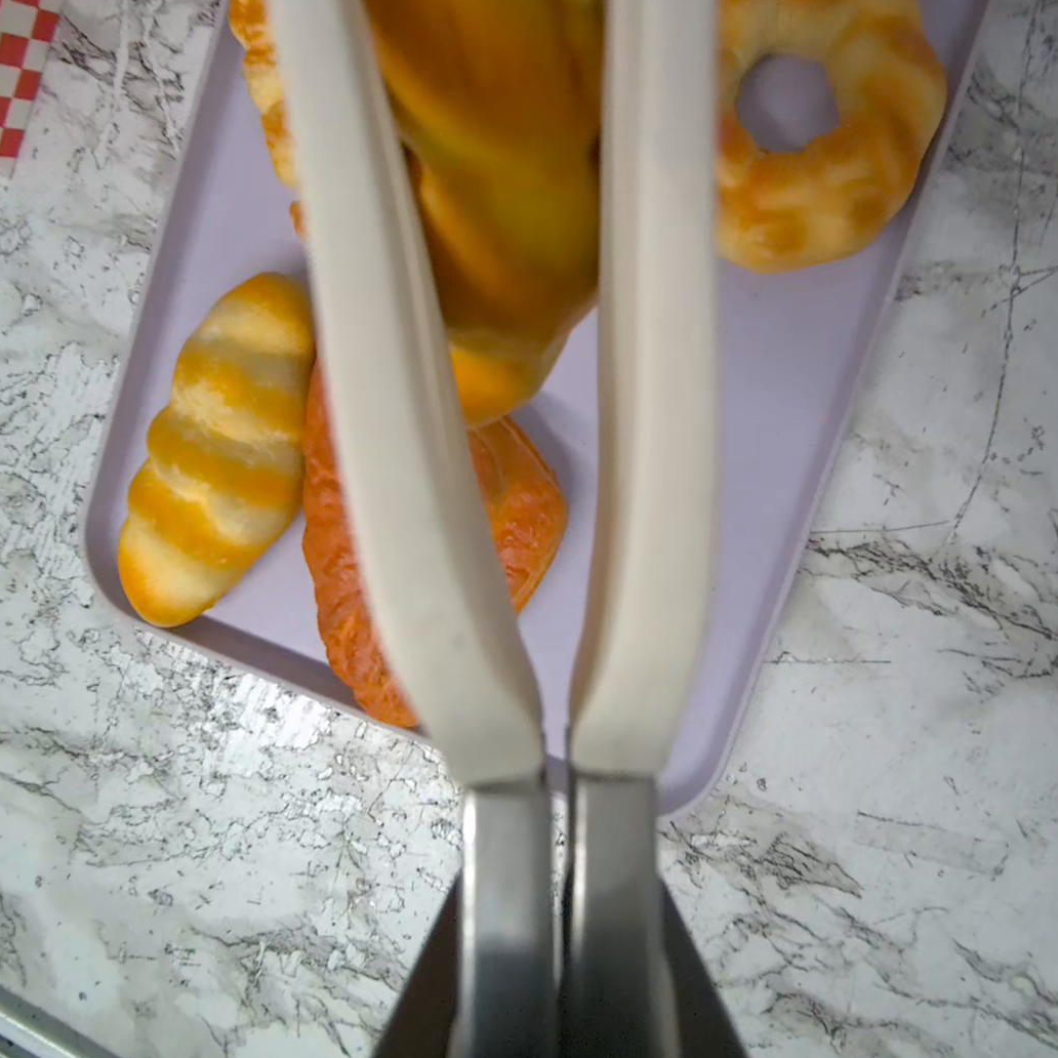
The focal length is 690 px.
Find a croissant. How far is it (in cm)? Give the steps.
Location: (216, 488)
Edges: (173, 625), (285, 277)
Apparent size = √((285 - 173)² + (625 - 277)²) = 366 px
Actual size ≈ 13.1 cm
Distance from the camera = focal length · actual size / apparent size = 690 · 13.1 / 366 = 24.7 cm
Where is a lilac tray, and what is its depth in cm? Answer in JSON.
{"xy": [797, 322], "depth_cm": 26.2}
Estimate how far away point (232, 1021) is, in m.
0.296
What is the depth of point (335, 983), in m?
0.292
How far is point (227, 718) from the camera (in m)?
0.291
